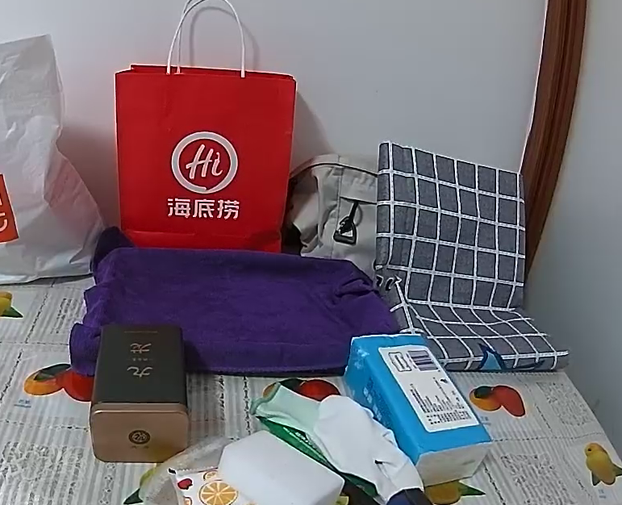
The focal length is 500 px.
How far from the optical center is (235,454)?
32.6 cm

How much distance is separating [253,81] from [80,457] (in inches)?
18.89

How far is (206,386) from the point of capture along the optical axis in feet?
1.574

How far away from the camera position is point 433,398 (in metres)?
0.446

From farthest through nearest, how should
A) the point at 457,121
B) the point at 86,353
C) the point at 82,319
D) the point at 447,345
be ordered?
the point at 457,121, the point at 447,345, the point at 82,319, the point at 86,353

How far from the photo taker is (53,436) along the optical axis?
1.233ft

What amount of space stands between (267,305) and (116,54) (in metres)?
0.422

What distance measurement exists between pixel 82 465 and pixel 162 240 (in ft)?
1.213

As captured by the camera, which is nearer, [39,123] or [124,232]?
[39,123]

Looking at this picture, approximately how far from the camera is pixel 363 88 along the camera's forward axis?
2.525 ft

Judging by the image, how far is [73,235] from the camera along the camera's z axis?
581mm

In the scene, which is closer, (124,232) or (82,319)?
(82,319)

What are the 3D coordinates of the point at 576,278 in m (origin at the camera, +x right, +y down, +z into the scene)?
(0.483, 0.021, 0.804)

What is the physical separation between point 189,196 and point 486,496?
0.507m

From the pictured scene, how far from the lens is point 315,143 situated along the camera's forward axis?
788 mm

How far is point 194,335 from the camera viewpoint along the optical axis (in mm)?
543

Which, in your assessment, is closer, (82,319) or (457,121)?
(82,319)

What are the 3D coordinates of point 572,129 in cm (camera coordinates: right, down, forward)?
(49.4, -24.4, 81.3)

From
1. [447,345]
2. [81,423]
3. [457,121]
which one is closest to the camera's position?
[81,423]

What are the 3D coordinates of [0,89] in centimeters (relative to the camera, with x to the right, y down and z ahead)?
(-31.8, -19.6, 44.5)

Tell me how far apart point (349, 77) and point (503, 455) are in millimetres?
573

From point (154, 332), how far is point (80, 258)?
0.762 feet

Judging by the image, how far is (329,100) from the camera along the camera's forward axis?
2.508ft
